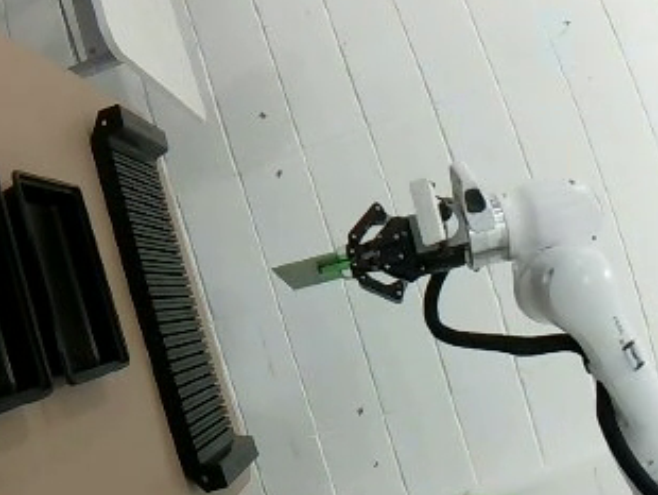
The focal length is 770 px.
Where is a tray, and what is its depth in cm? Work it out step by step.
Location: (64, 222)
Endpoints: (37, 178), (93, 376)
Size in the image = sqrt((93 - 37)**2 + (376 - 178)**2) = 206 px
Actual size ~ 18.9 cm
Distance from the camera = focal length * actual size / size in the image = 770 * 18.9 / 206 = 70.6 cm
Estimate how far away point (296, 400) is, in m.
2.10
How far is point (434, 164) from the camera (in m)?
2.06
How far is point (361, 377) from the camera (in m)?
2.06
